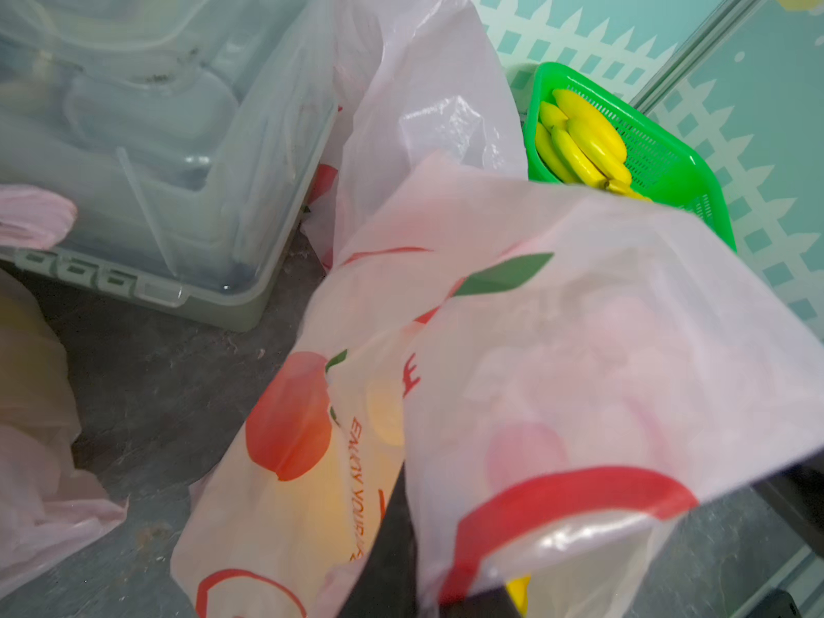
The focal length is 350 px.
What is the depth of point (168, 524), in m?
0.256
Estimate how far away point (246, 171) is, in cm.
19.3
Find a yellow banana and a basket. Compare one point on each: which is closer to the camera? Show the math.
Yellow banana: at (576, 108), depth ≈ 53.9 cm
Basket: at (672, 174), depth ≈ 64.1 cm
Depths: 53.9 < 64.1
Closer to the camera: yellow banana
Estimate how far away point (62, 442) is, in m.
0.210
